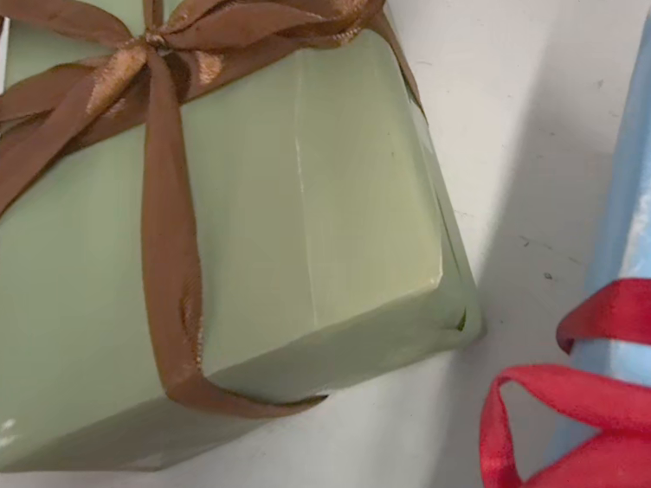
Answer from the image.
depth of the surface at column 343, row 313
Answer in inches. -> 5.6
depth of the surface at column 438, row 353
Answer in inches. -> 7.7
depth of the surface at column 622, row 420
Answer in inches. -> 4.0
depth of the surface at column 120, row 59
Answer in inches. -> 7.0
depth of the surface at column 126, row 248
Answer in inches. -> 6.8
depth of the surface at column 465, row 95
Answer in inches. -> 8.7
